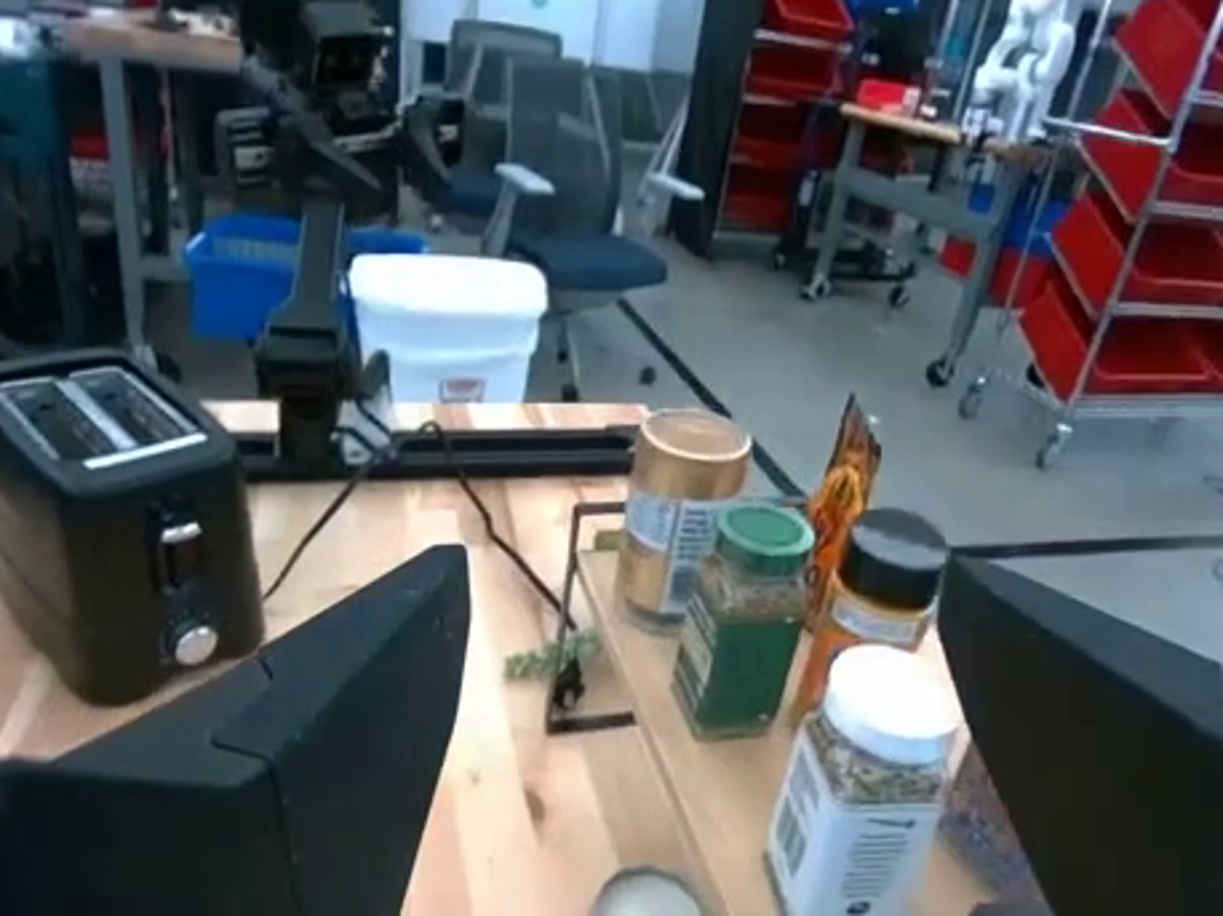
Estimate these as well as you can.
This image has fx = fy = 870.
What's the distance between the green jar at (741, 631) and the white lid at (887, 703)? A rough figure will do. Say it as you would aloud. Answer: ten centimetres
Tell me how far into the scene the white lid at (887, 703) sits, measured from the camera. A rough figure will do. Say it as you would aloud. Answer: twenty-nine centimetres
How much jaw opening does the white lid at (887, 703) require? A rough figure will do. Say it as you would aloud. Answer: four centimetres
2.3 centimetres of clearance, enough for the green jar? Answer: no
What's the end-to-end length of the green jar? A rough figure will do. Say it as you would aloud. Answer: eleven centimetres
